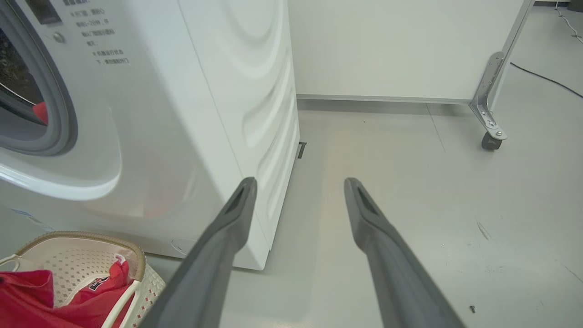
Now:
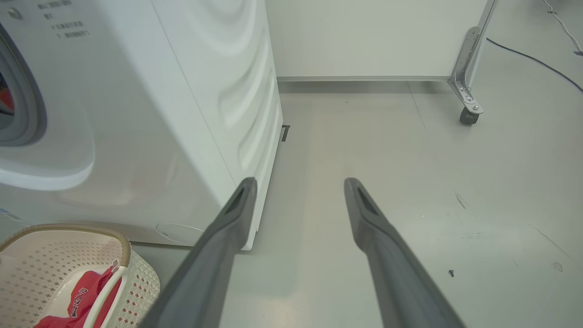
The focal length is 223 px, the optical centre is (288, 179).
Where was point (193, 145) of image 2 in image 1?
[217, 166]
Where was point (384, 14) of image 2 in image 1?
[406, 38]
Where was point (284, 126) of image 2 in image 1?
[301, 143]
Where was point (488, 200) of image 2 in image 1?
[511, 231]
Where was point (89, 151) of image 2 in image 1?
[115, 165]
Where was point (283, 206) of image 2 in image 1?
[297, 224]
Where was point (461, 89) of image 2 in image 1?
[483, 113]
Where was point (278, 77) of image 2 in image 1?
[298, 95]
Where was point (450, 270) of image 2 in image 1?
[471, 306]
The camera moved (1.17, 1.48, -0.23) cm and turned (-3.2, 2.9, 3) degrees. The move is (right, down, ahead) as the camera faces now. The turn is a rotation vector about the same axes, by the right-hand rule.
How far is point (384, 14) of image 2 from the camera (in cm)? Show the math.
In image 1: (406, 38)
Lens distortion: small
Without the rotation = (406, 38) rotated by (3.2, -2.9, -3) degrees = (388, 18)
Shift in x = 388 − 384 = 4 px, too small to triangulate
Depth ≈ 64.3 cm
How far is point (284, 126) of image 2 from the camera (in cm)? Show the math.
In image 1: (301, 143)
Lens distortion: small
Without the rotation = (301, 143) rotated by (3.2, -2.9, -3) degrees = (288, 130)
Shift in x = 288 − 284 = 4 px, too small to triangulate
Depth ≈ 78.1 cm
